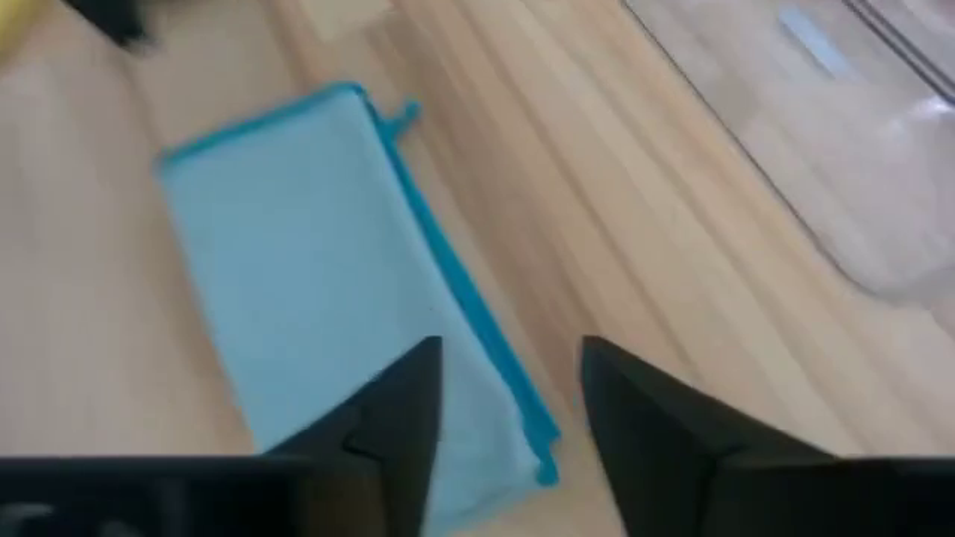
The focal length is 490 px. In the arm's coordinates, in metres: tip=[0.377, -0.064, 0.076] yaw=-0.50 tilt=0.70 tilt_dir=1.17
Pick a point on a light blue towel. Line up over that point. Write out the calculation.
Light blue towel: at (314, 340)
Spot straight below the gripper: (523, 390)
Offset right in the picture ≈ -0.082 m
Offset up in the picture ≈ 0.019 m
Picture right, in the arm's axes = (cos(yaw), sin(yaw)) = (cos(-0.50), sin(-0.50)) = (0.878, -0.479)
Picture up, in the arm's axes = (-sin(yaw), cos(yaw)) = (0.479, 0.878)
Move = offset right × picture right + offset up × picture up = -0.082 × (0.878, -0.479) + 0.019 × (0.479, 0.878) = (-0.063, 0.056) m
Target = tip + move = (0.377, -0.064) + (-0.063, 0.056) = (0.314, -0.008) m
Length of the move = √((-0.063)² + 0.056²) = 0.084 m
Lined up already (within 0.02 m)? 0.084 ≥ 0.02, so no
